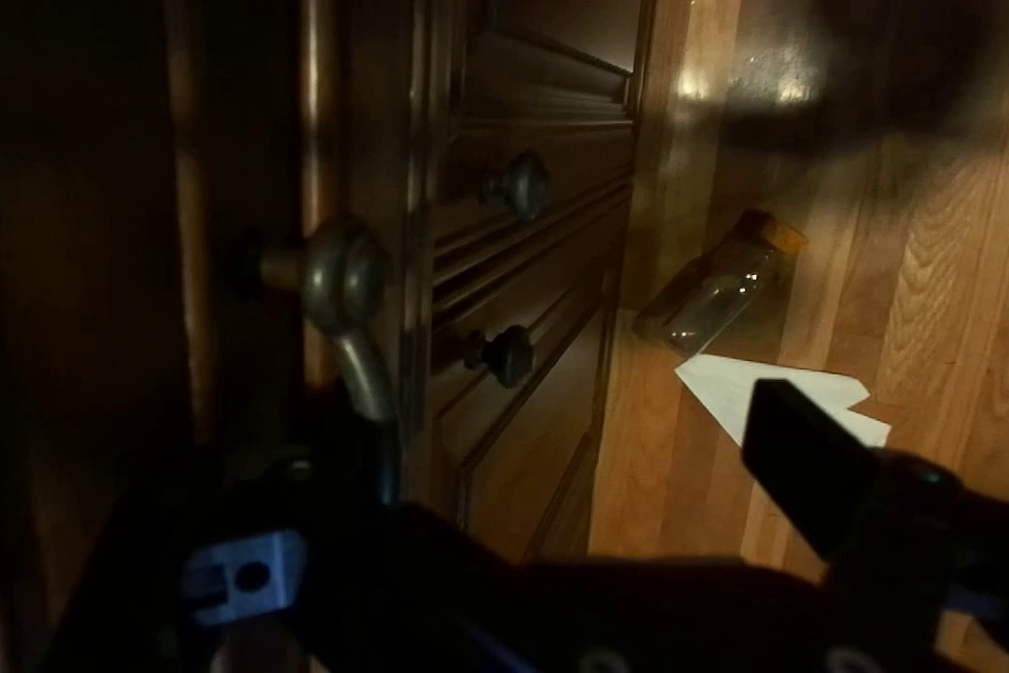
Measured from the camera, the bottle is 843 mm away.
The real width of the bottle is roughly 84 mm.
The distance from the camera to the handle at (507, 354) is 318 mm.
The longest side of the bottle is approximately 199 mm.
